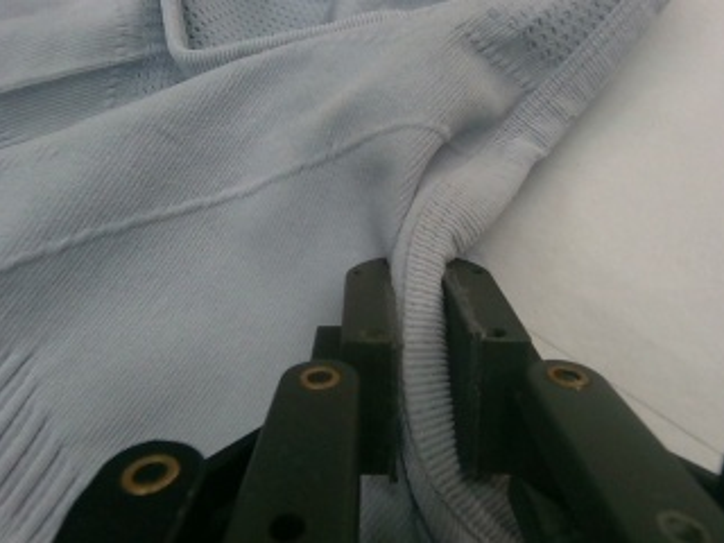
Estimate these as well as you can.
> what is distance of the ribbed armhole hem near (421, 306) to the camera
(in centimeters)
~9.0 cm
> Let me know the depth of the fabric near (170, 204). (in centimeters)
~13.1 cm
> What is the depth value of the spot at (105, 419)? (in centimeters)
~10.5 cm
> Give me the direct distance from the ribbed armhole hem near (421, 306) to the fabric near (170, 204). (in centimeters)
~7.7 cm
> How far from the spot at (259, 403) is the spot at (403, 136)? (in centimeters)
~6.5 cm
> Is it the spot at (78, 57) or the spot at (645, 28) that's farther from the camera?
the spot at (78, 57)
